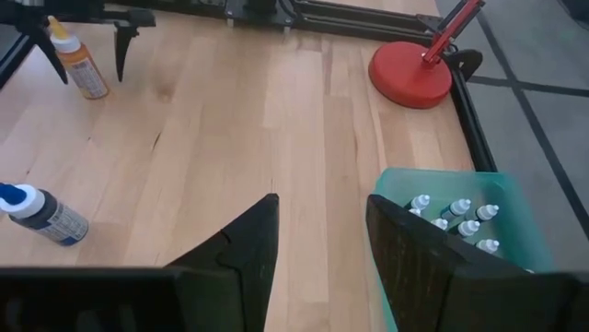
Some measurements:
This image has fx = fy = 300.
Suppose two grippers wait at opposite side edges of the image. Which one, left or right, has the longer reach to the bottle located at (33, 208)?
right

When listing objects in order starting from the image's left edge, does the blue cap located at (15, 199) come after or before the gripper?
before

